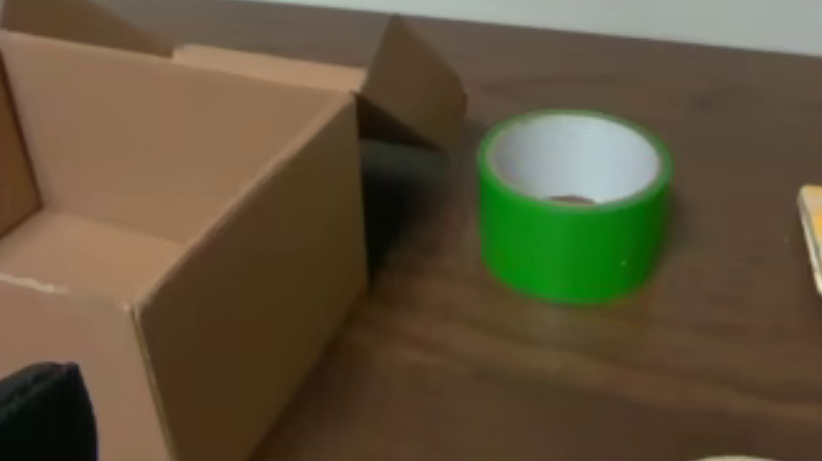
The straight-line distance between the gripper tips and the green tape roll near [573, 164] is 33.0 centimetres.
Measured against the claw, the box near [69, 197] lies left.
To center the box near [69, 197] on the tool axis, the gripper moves 20.4 centimetres left and 13.5 centimetres down.
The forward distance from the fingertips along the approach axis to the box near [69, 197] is 28.5 centimetres.
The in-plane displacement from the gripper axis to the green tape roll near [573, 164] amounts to 4.9 centimetres right and 12.3 centimetres down.
